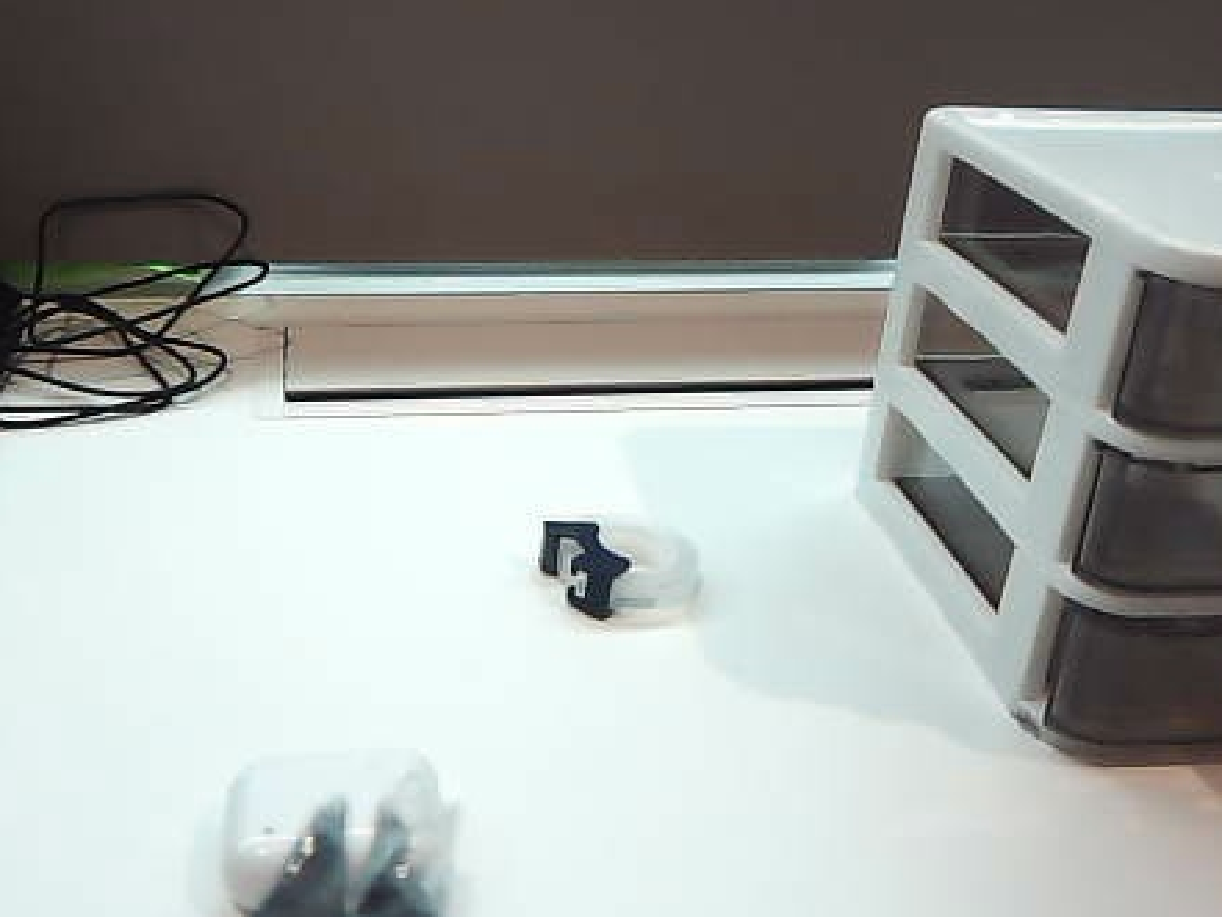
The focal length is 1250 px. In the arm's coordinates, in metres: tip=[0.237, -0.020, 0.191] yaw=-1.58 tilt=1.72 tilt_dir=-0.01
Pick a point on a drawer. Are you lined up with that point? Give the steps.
Drawer: pixel (1170, 527)
Spot straight below the gripper: below the picture
Gap right in the picture: about 0.204 m
Gap up in the picture: about 0.241 m
Picture right, in the arm's axes = (cos(yaw), sin(yaw)) = (cos(-1.58), sin(-1.58)) = (-0.009, -1.000)
Picture up, in the arm's axes = (-sin(yaw), cos(yaw)) = (1.000, -0.009)
Move = gap right * picture right + gap up * picture up = 0.204 * (-0.009, -1.000) + 0.241 * (1.000, -0.009) = (0.239, -0.206) m
Goal = tip + move = (0.237, -0.020) + (0.239, -0.206) = (0.476, -0.226) m
Length of the move = sqrt(0.239^2 + (-0.206)^2) = 0.316 m
Lined up (within 0.02 m)? 0.316 >= 0.02, so no
